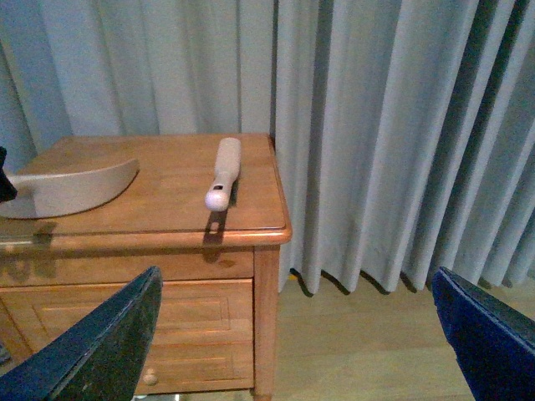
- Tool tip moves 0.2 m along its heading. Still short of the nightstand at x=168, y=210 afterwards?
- Yes.
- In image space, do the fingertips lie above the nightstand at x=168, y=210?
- No.
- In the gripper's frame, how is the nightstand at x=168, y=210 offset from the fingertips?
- 15.7 cm left, 18.8 cm down, 35.1 cm forward.
